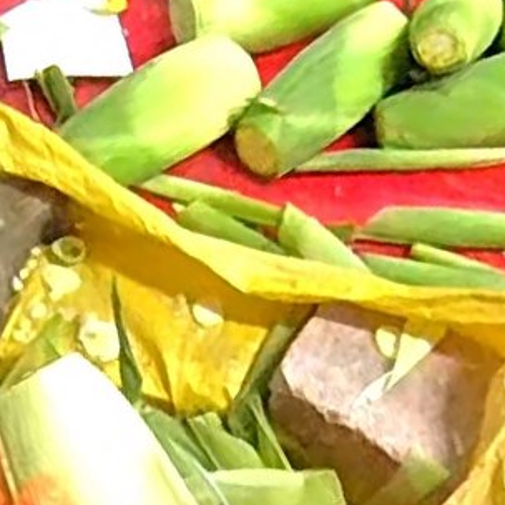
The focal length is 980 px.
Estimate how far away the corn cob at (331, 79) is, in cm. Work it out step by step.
Edges: (246, 169), (403, 13)
Physical size ~ 17.7 cm
Size in the image = sqrt((403 - 246)**2 + (169 - 13)**2) = 221 px
Depth = focal length * physical size / size in the image = 980 * 17.7 / 221 = 78.5 cm
